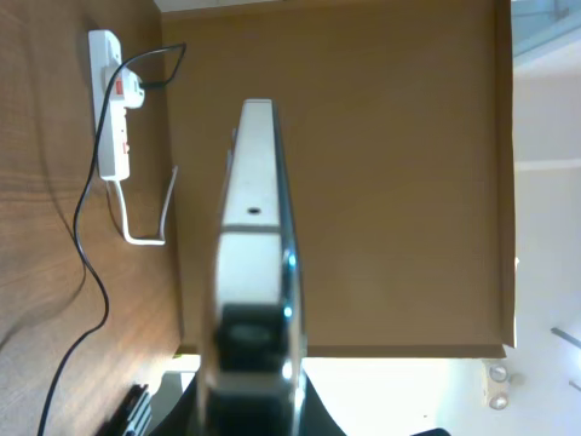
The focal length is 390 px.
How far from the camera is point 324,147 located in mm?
919

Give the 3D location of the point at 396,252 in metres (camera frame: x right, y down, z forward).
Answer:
(0.244, 0.080, 0.937)

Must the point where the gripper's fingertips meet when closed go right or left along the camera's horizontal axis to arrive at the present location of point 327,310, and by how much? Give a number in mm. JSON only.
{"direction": "right", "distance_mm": 95}

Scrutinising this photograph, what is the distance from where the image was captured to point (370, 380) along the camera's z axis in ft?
8.373

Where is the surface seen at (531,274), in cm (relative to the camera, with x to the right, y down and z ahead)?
(144.3, 33.8, 246.2)

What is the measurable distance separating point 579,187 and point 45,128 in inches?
109.40

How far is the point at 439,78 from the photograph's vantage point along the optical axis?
0.905 meters

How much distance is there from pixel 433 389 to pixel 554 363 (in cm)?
74.7

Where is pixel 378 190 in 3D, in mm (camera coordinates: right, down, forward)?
(200, -63, 925)

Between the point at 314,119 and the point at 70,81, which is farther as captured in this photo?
the point at 314,119

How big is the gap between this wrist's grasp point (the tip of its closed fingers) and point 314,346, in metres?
0.911

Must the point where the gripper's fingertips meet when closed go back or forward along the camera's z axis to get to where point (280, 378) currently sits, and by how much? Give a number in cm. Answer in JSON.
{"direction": "back", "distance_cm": 3.5}

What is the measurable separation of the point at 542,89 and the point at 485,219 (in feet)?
4.938

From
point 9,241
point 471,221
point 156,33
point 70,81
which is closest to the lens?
point 9,241

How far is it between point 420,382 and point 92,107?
260.9 centimetres

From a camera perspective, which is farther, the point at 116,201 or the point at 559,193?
the point at 559,193

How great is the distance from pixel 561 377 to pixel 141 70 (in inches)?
116.73

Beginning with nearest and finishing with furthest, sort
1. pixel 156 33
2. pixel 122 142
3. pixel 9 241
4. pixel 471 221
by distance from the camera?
1. pixel 9 241
2. pixel 122 142
3. pixel 156 33
4. pixel 471 221

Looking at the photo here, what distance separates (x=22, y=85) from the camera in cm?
36.9

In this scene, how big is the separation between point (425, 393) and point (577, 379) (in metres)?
0.921

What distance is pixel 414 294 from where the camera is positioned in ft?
3.103

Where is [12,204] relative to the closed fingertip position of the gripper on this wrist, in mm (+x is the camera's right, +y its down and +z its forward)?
(-251, -47, 250)

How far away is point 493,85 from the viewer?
90.5 cm

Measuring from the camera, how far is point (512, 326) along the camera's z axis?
0.917 m

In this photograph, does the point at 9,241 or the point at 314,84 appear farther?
the point at 314,84

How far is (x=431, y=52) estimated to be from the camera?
2.957 feet

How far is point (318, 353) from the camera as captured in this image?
95.7 centimetres
